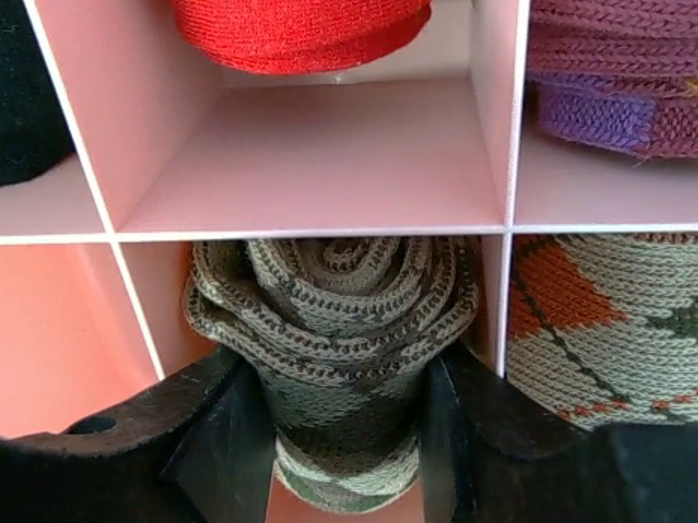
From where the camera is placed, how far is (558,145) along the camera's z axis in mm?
103

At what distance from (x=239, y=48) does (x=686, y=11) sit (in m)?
0.063

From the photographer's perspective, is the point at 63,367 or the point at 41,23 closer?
the point at 41,23

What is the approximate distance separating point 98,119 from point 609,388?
0.100 meters

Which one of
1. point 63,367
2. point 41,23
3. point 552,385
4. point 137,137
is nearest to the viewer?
point 41,23

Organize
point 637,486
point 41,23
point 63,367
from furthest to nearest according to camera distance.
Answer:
point 63,367
point 41,23
point 637,486

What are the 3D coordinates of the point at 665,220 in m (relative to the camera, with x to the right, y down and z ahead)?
(0.045, -0.006, 0.082)

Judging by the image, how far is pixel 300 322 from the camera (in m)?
0.101

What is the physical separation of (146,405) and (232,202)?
0.033 m

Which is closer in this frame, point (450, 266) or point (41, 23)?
point (41, 23)

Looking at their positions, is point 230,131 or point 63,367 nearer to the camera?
point 230,131

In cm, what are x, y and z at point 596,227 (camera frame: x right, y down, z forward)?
(3.5, -0.5, 8.2)

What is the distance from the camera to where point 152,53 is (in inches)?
3.96

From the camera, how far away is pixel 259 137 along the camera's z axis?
116mm

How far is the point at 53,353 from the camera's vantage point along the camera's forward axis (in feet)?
0.669

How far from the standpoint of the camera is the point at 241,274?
0.109 metres

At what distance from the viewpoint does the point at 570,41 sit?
82 mm

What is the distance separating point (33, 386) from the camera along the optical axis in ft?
0.707

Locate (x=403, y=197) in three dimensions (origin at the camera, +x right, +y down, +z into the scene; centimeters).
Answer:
(0.9, -1.0, 9.2)

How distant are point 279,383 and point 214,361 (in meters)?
0.014

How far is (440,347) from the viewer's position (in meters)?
0.104

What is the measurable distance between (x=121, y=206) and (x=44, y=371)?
0.145 metres

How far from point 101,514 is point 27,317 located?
17.3cm
